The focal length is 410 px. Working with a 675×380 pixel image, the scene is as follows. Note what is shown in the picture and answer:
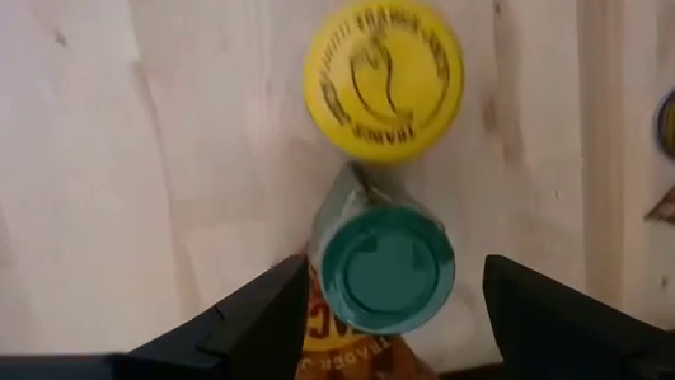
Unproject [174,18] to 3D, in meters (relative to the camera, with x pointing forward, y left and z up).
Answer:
(0.218, 0.083, 0.088)

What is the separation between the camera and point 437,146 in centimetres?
23.2

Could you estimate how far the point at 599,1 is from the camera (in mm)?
223

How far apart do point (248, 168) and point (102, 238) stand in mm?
91

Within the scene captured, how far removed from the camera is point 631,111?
23.2cm

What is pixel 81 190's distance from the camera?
0.230 m

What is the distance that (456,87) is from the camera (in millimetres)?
122

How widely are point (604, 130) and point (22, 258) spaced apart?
34.0 centimetres

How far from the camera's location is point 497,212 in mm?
239

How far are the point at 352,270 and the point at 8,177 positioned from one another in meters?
0.209

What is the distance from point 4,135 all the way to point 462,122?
24.5 cm

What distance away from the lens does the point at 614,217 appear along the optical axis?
0.795ft

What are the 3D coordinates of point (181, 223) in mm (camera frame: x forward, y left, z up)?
(235, 87, -19)

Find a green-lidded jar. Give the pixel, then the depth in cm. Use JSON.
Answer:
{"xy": [381, 266], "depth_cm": 12.7}

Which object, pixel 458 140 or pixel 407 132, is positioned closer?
pixel 407 132

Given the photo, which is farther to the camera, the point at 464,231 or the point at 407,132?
the point at 464,231

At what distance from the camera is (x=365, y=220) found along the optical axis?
0.126 m

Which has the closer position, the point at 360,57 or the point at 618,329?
the point at 618,329
